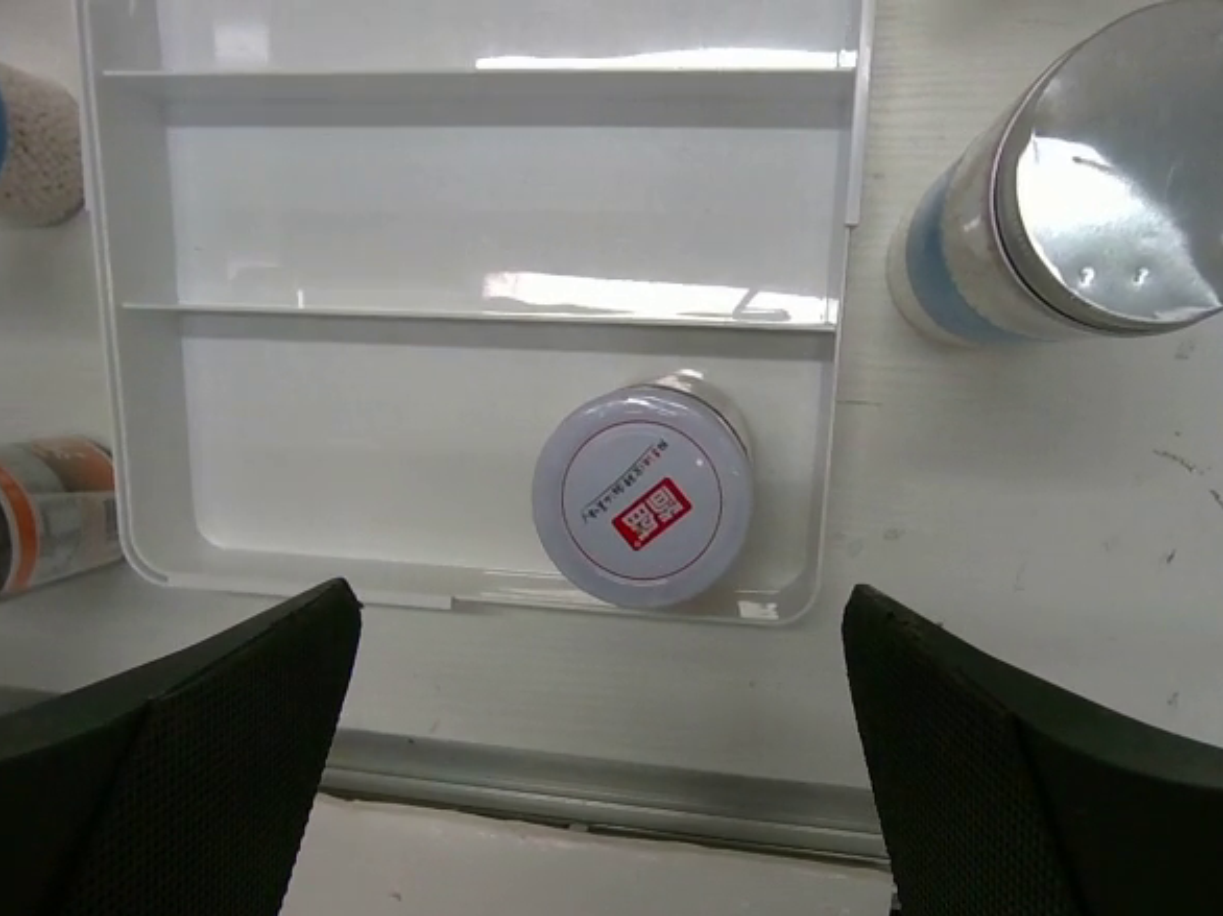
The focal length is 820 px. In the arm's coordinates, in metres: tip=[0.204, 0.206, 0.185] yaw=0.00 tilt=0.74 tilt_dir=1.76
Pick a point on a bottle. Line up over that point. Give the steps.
Bottle: at (40, 505)
Where the gripper would land: (659, 529)
Error right in the image ≈ -0.244 m
Error up in the image ≈ -0.009 m, ignoring height (the point only appears above the landing spot because of the viewpoint)
Image right, in the arm's axes = (cos(yaw), sin(yaw)) = (cos(0.00), sin(0.00)) = (1.000, 0.000)
Image up, in the arm's axes = (-sin(yaw), cos(yaw)) = (0.000, 1.000)
Move = error right × image right + error up × image up = -0.244 × (1.000, 0.000) + (-0.009) × (0.000, 1.000) = (-0.244, -0.009) m
Goal = tip + move = (0.204, 0.206) + (-0.244, -0.009) = (-0.040, 0.197) m
Distance to move = √((-0.244)² + (-0.009)²) = 0.244 m
Lined up before the move (within 0.02 m)? 0.244 ≥ 0.02, so no
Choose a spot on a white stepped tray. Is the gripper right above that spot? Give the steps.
White stepped tray: at (403, 228)
Where the gripper would land: (659, 529)
Error right in the image ≈ -0.113 m
Error up in the image ≈ 0.098 m
Image right, in the arm's axes = (cos(yaw), sin(yaw)) = (cos(0.00), sin(0.00)) = (1.000, 0.000)
Image up, in the arm's axes = (-sin(yaw), cos(yaw)) = (0.000, 1.000)
Move = error right × image right + error up × image up = -0.113 × (1.000, 0.000) + 0.098 × (0.000, 1.000) = (-0.113, 0.098) m
Goal = tip + move = (0.204, 0.206) + (-0.113, 0.098) = (0.091, 0.304) m
Distance to move = √((-0.113)² + 0.098²) = 0.150 m
Lined up (within 0.02 m)? 0.150 ≥ 0.02, so no
